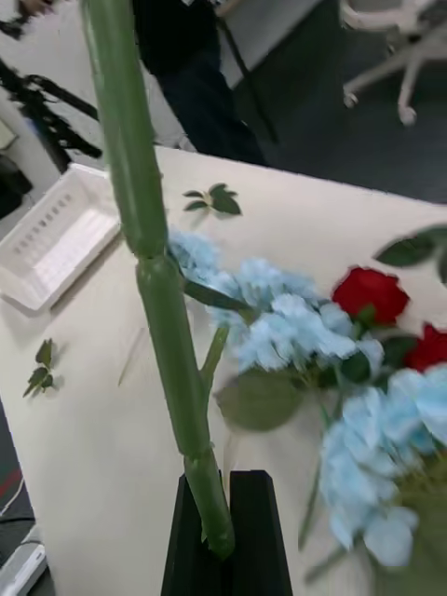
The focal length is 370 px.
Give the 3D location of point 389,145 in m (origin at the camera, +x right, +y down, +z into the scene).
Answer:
(0.773, -0.695, 1.641)

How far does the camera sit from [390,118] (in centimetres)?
173.0

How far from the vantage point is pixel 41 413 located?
2.240ft

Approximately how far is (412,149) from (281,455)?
1600mm

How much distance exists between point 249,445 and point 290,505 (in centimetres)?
8.2

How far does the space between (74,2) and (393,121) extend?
70.35 inches

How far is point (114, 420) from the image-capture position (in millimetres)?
585

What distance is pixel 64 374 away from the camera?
710mm

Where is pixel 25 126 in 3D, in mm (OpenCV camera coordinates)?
(-1105, -991, 2072)

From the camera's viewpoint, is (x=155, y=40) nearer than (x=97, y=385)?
No

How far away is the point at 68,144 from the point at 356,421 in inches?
51.43

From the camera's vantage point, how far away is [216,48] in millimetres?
1206

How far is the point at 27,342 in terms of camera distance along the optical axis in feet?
2.770

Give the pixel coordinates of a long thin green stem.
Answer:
(154,270)

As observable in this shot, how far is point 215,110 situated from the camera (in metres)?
1.264

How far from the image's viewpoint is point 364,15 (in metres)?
1.541

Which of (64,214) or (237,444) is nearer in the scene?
(237,444)

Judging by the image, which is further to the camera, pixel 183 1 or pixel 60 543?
pixel 183 1
